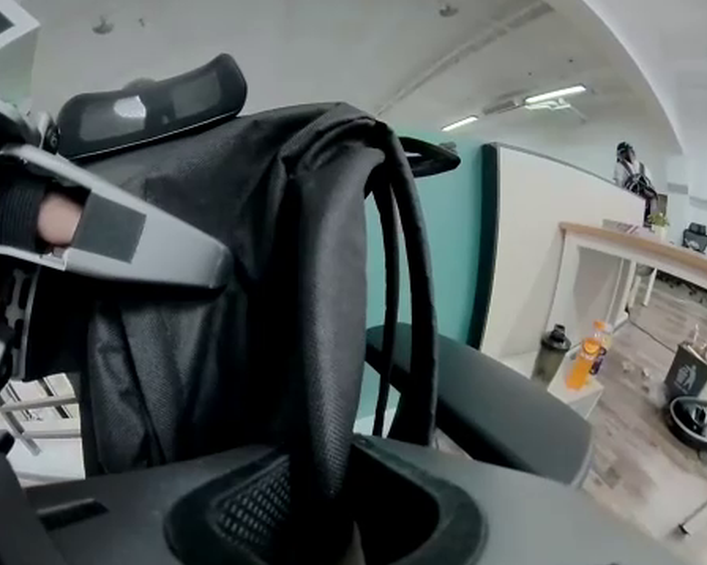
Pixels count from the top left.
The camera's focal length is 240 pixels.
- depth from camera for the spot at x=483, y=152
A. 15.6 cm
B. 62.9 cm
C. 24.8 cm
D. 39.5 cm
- B
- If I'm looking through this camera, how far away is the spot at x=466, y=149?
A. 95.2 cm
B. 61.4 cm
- B
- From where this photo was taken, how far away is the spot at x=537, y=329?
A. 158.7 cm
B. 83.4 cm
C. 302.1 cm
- B
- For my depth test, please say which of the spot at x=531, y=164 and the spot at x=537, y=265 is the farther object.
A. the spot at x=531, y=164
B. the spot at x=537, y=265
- B
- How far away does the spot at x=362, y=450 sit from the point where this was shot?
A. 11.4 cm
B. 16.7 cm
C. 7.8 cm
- C
